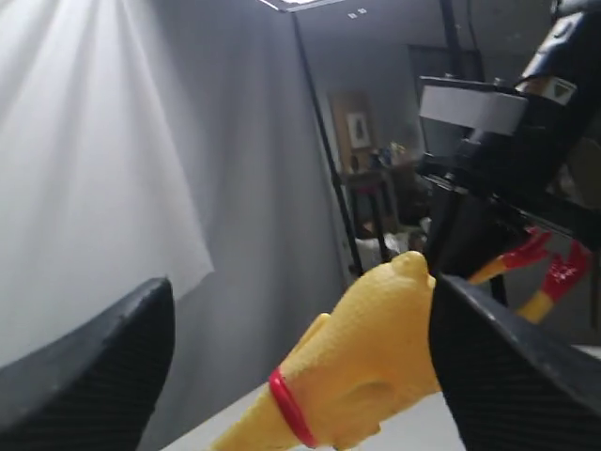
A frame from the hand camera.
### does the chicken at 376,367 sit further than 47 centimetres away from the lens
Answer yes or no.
No.

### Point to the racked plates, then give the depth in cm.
I don't see the racked plates anywhere in the frame.

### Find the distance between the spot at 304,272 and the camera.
121.8 centimetres.

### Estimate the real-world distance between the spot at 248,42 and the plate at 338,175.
I can't tell, because I don't see any plate.

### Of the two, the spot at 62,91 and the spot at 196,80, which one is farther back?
The spot at 196,80.

